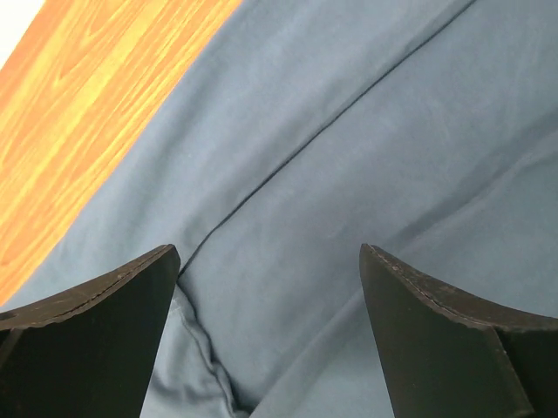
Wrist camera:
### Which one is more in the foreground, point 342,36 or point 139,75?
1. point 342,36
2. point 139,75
1

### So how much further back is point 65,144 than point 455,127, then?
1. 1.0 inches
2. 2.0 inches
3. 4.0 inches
3

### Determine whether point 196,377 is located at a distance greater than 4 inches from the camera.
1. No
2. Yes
2

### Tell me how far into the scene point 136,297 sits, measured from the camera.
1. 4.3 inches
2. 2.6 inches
1

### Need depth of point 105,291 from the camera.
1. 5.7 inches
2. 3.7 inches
2

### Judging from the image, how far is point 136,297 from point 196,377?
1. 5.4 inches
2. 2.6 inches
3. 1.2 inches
1

